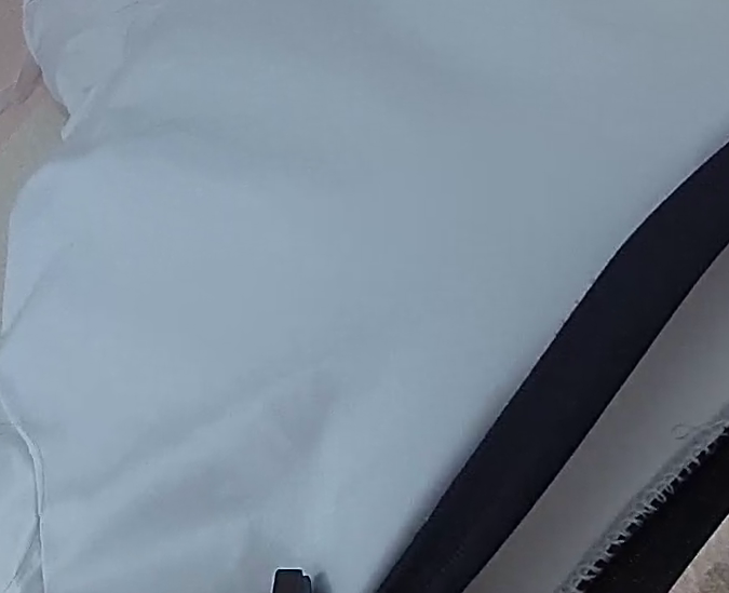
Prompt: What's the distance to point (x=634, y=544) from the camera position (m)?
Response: 0.091 m.

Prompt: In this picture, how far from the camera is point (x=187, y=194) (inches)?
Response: 6.2 in.

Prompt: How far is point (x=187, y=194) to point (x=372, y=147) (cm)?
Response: 4.8 cm.

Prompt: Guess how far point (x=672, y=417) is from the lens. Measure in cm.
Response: 9.3 cm.

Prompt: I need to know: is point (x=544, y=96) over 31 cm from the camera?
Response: No.

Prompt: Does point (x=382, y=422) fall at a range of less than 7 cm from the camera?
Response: No.

